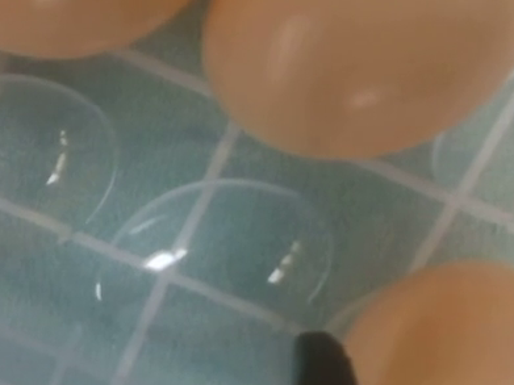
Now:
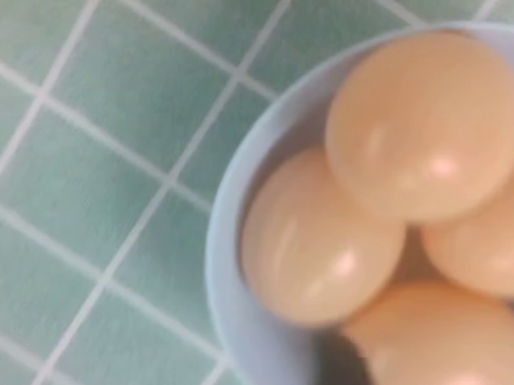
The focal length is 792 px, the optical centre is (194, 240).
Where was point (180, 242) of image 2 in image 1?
out of view
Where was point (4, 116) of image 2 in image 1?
out of view
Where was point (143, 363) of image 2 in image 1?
out of view
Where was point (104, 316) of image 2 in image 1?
out of view
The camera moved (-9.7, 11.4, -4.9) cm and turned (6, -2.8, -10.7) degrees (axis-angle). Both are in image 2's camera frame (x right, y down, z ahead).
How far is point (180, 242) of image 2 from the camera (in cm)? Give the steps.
Match in image 1: out of view, so can't triangulate
Depth ≈ 25.3 cm
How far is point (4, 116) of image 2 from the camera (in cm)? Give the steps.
Match in image 1: out of view, so can't triangulate
Depth ≈ 25.1 cm
